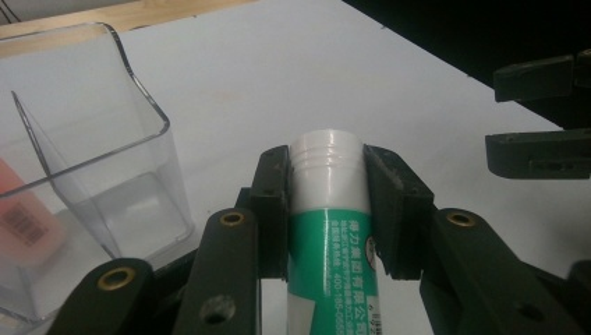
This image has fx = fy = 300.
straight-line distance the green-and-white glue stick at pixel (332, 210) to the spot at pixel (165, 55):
27.3 cm
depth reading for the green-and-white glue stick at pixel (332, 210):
8.6 cm
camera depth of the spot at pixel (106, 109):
15.3 cm
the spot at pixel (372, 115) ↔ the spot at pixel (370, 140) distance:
3.4 cm
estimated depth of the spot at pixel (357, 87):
29.8 cm
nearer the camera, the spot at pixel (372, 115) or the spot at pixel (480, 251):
the spot at pixel (480, 251)
